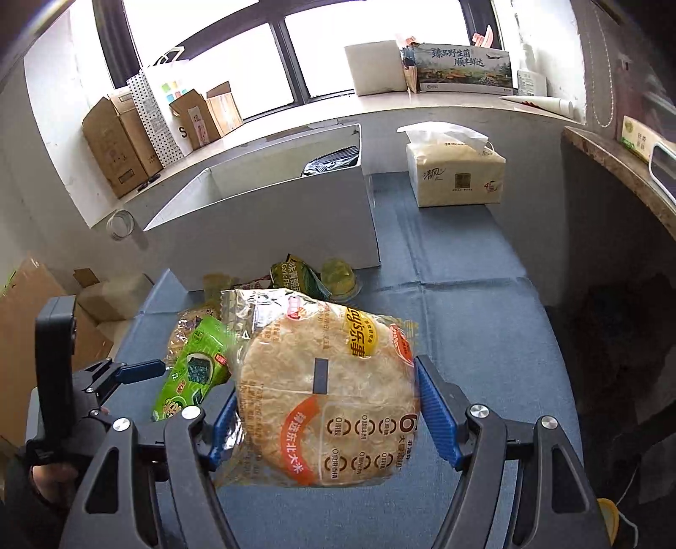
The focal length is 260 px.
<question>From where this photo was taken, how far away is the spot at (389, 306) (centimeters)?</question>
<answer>24.8</answer>
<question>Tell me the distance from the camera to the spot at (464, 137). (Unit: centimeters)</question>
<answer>26.6</answer>
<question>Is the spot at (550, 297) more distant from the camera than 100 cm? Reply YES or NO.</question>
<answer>NO</answer>
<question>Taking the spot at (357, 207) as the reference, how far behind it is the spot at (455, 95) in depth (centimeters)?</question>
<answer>21.5</answer>
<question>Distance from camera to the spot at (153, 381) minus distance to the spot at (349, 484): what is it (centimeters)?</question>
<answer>17.3</answer>
